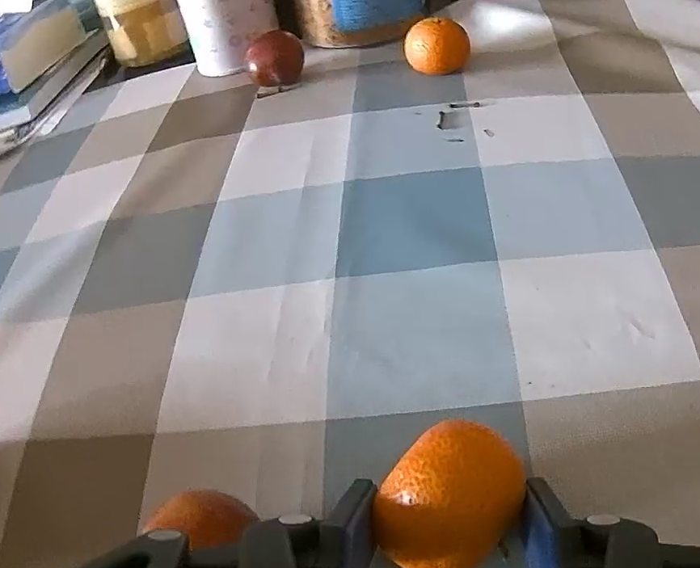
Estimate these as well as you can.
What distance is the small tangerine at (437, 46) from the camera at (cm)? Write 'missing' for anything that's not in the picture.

About 32.5 cm

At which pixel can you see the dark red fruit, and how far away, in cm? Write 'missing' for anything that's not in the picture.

(274, 58), 34.8 cm

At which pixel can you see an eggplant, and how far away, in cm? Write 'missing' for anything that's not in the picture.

missing

